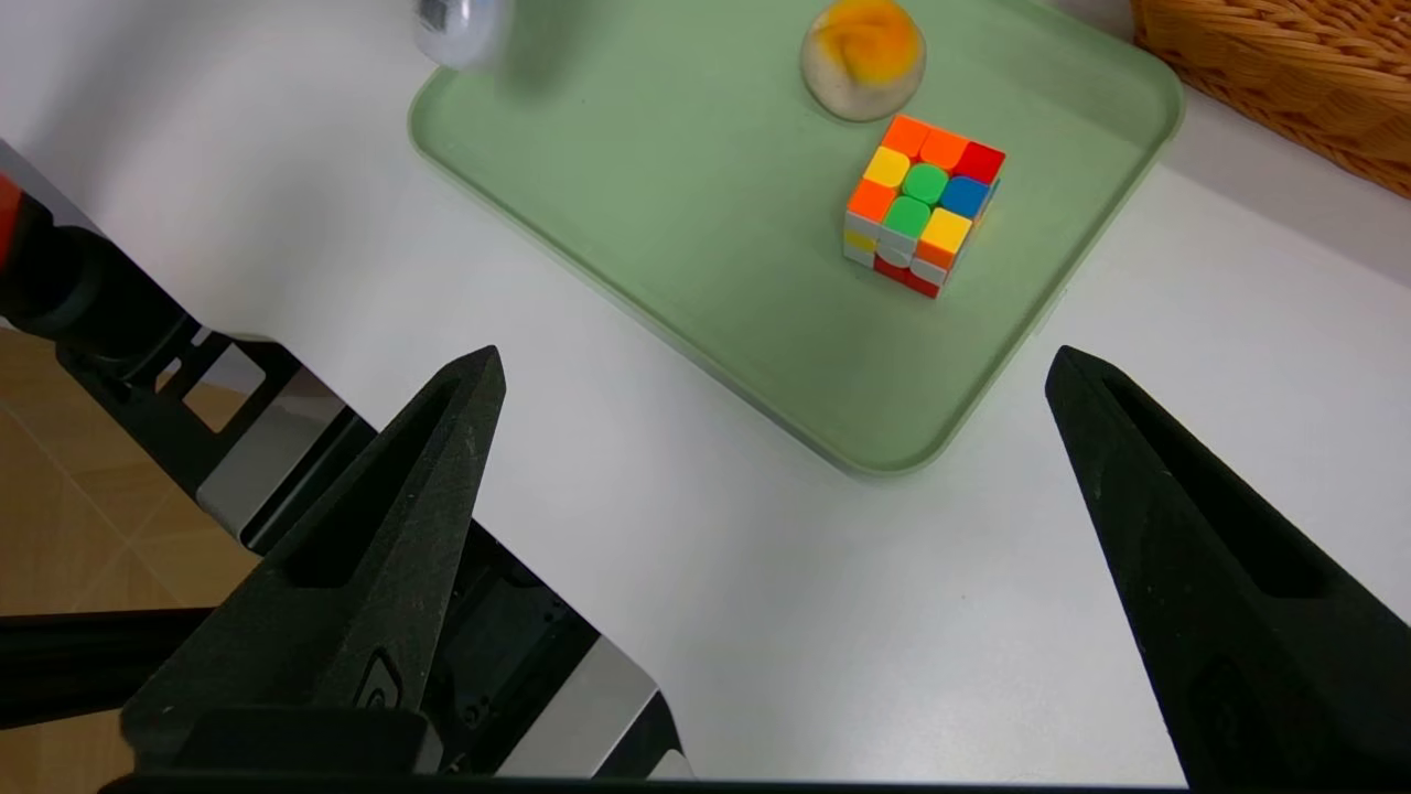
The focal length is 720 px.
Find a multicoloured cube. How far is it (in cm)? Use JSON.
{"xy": [928, 183], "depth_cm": 32.8}
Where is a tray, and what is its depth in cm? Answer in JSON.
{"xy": [644, 136], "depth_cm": 42.3}
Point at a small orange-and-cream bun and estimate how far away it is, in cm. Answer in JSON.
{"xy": [864, 45], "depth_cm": 36.7}
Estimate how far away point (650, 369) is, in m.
0.39
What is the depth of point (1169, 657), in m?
0.09
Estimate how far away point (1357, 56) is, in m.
0.28
